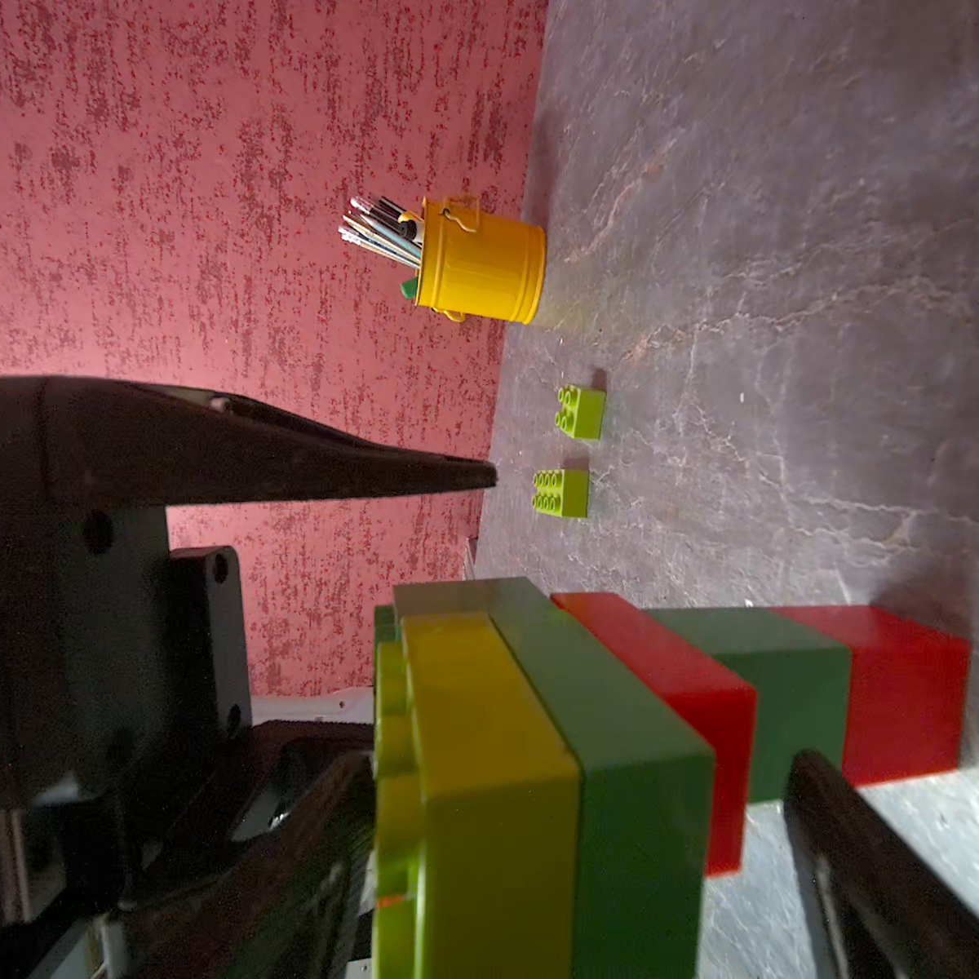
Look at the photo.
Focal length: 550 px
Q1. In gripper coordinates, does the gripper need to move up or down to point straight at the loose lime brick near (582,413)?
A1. You'd move down.

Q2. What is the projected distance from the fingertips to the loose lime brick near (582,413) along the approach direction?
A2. About 28.5 centimeters along the axis.

